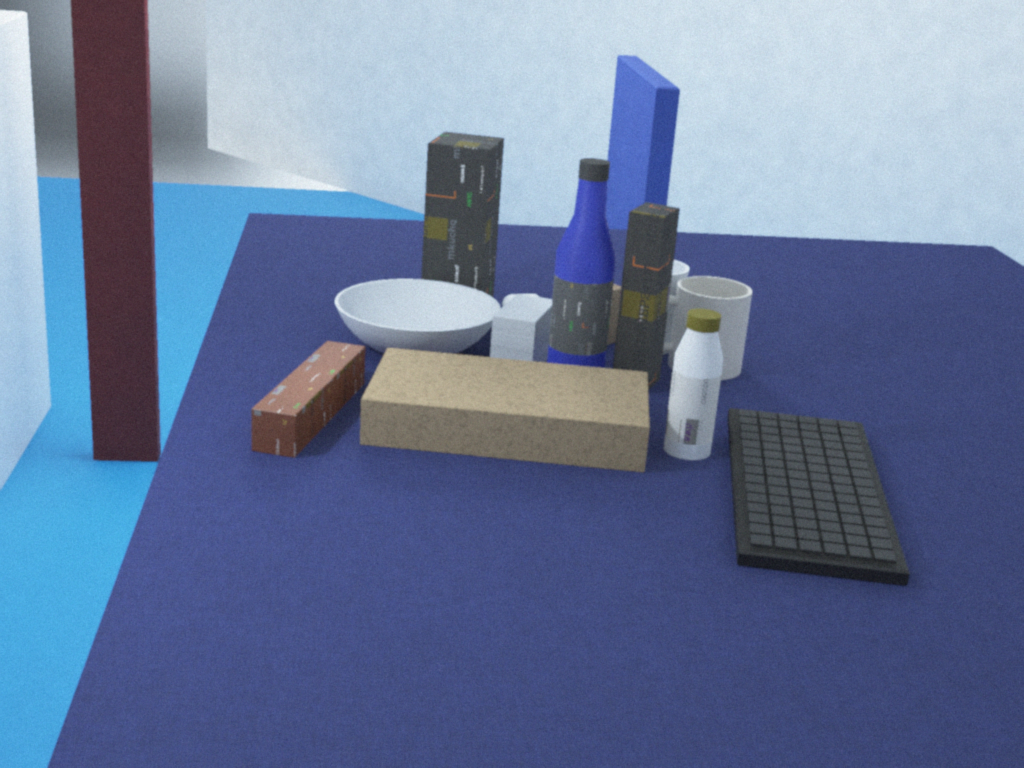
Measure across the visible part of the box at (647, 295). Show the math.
True size ~ 5.0 cm
Edges: (621, 292), (668, 298)
Apparent size = sqrt((668 - 621)**2 + (298 - 292)**2) = 47 px
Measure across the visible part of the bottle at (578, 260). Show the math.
True size ~ 5.7 cm
Edges: (556, 259), (614, 264)
Apparent size = sqrt((614 - 556)**2 + (264 - 259)**2) = 58 px
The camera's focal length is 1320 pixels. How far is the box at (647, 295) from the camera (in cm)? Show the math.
Depth = focal length * true size / apparent size = 1320 * 5.0 / 47 = 140.4 cm
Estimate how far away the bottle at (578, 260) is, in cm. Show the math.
Depth = focal length * true size / apparent size = 1320 * 5.7 / 58 = 129.7 cm
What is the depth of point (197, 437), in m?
1.18
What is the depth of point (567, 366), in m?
1.28
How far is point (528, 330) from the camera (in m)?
1.35
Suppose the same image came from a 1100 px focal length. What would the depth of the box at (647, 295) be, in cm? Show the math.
Depth = focal length * true size / apparent size = 1100 * 5.0 / 47 = 117.0 cm
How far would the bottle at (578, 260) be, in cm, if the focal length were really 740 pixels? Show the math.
Depth = focal length * true size / apparent size = 740 * 5.7 / 58 = 72.7 cm
